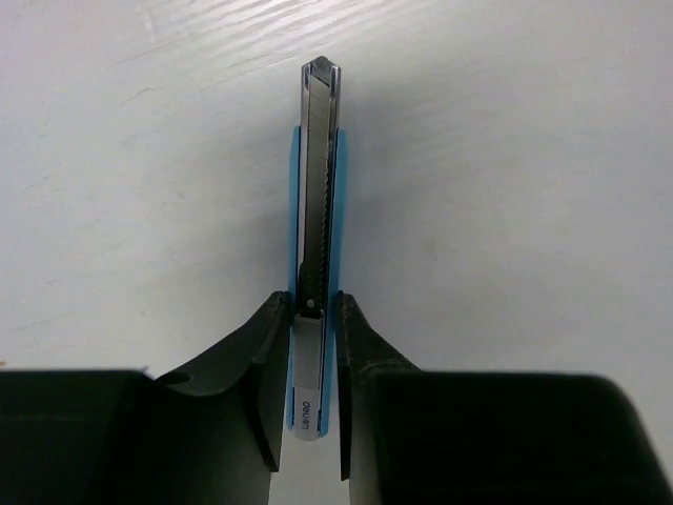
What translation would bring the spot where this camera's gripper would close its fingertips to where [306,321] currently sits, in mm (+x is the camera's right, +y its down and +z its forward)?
(-2, 5, -9)

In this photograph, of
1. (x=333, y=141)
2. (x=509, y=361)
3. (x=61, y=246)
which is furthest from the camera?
(x=509, y=361)

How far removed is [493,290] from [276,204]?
92mm

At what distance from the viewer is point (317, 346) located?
0.14 metres

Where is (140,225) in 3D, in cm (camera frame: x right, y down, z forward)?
(-7.1, -1.2, 15.4)

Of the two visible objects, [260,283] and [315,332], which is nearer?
[315,332]

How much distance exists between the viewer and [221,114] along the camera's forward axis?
0.14 meters

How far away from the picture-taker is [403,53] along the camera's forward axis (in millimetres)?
127

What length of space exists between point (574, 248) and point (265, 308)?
118 millimetres

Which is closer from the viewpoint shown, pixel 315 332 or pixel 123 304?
pixel 315 332

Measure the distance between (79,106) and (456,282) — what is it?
0.487 feet

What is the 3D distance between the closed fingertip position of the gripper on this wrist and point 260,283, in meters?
0.03

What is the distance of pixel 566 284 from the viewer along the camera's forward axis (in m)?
0.16

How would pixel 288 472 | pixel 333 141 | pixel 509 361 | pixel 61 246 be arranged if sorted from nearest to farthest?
pixel 333 141 < pixel 61 246 < pixel 509 361 < pixel 288 472

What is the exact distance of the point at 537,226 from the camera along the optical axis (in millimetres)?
152

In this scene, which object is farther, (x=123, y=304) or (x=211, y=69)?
(x=123, y=304)

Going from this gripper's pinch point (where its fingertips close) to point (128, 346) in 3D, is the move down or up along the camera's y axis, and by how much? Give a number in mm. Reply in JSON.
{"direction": "down", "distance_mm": 23}

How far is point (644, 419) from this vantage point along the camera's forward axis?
0.635 ft

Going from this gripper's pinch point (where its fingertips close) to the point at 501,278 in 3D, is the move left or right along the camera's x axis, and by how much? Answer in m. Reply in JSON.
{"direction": "right", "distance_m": 0.073}

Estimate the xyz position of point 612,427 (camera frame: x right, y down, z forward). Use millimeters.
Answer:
(22, 13, 31)

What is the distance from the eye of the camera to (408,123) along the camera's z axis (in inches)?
5.36

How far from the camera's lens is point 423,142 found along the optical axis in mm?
139

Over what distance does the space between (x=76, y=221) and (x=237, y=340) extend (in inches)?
3.84

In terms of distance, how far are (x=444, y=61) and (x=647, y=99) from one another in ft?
0.22

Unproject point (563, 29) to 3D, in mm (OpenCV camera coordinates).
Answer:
(71, -68, 123)

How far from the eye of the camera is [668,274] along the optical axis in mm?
159

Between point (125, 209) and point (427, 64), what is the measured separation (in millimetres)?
116
